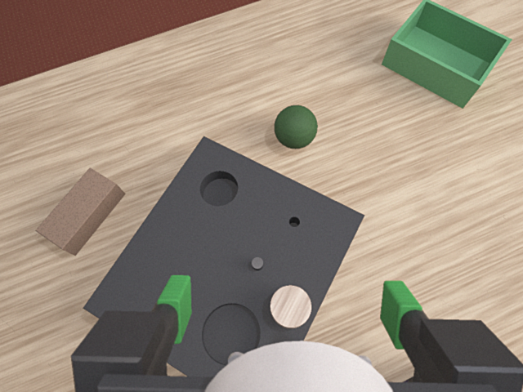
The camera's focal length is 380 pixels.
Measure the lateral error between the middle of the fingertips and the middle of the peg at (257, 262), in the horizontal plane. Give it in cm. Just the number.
4

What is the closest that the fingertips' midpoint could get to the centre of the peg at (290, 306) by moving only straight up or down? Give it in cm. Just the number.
1

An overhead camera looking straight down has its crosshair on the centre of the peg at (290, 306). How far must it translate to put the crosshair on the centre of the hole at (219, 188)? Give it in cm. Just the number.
12

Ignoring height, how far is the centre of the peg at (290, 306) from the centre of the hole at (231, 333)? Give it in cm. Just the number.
5

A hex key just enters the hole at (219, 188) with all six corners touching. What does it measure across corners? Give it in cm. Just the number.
3

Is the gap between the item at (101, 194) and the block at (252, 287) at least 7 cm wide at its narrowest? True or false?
false

